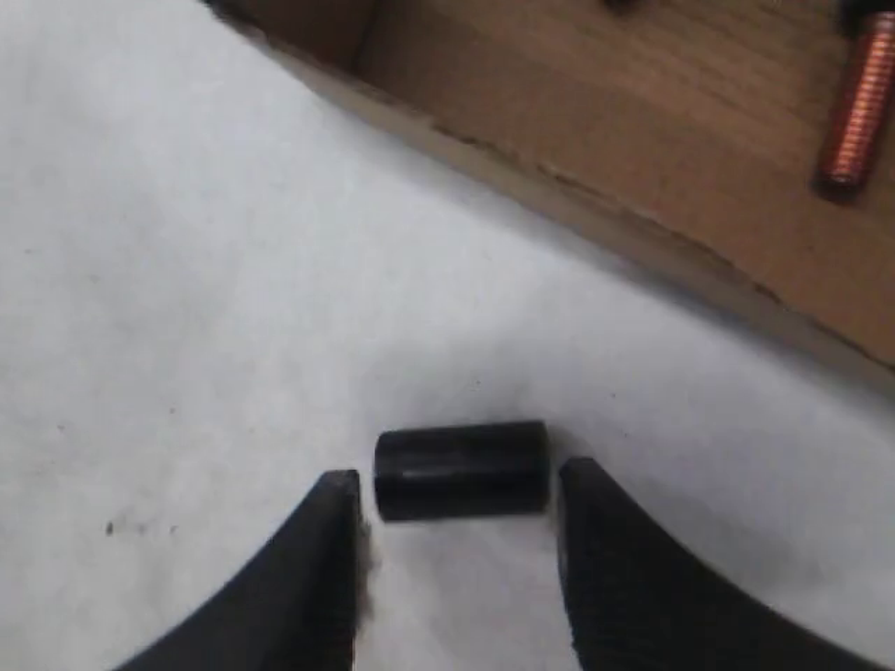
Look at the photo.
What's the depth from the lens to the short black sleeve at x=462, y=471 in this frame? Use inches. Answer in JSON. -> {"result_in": 5.0}
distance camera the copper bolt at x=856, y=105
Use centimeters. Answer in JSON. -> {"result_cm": 12.7}
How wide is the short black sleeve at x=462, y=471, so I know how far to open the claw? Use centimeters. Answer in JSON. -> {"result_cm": 1.7}
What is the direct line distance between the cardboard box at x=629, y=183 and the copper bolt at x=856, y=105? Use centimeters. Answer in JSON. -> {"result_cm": 4.2}
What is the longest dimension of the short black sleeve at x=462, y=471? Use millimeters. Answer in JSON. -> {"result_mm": 33}
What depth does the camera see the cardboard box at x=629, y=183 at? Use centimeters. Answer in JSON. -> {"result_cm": 13.5}
